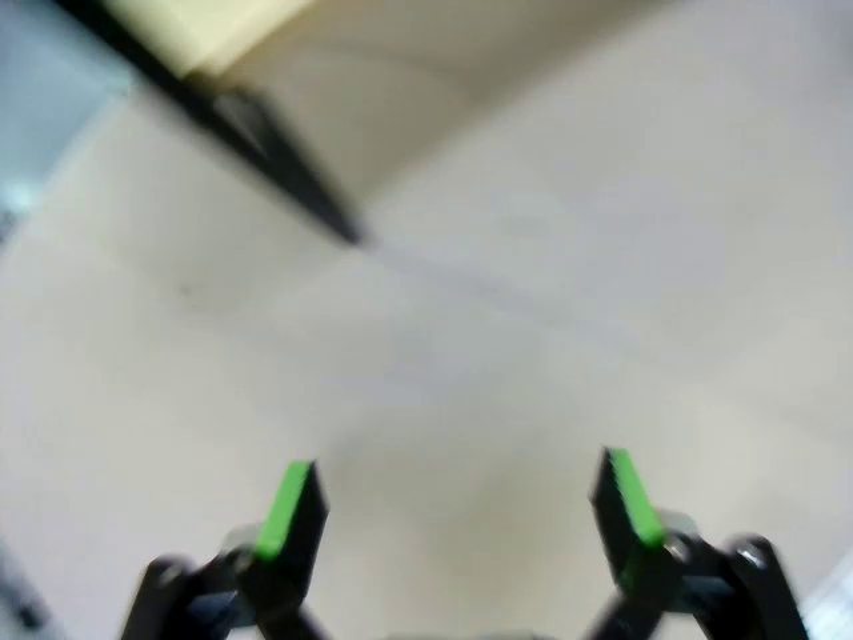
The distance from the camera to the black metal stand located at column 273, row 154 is 25.5 cm.
